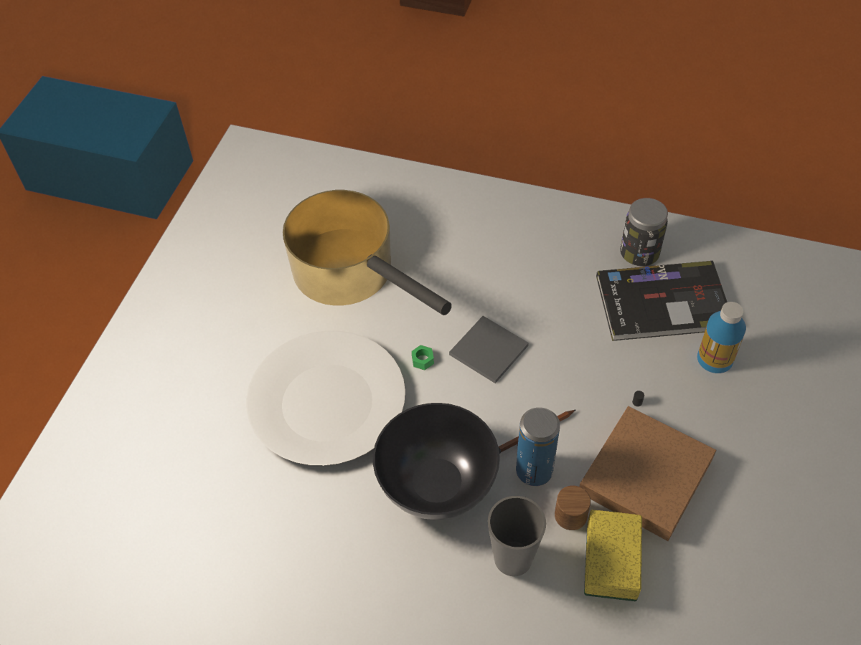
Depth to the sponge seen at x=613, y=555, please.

It's roughly 131 cm from the lens.

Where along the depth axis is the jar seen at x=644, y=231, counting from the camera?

About 158 cm.

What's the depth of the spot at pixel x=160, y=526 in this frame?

It's roughly 140 cm from the lens.

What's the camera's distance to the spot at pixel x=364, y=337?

Around 155 cm.

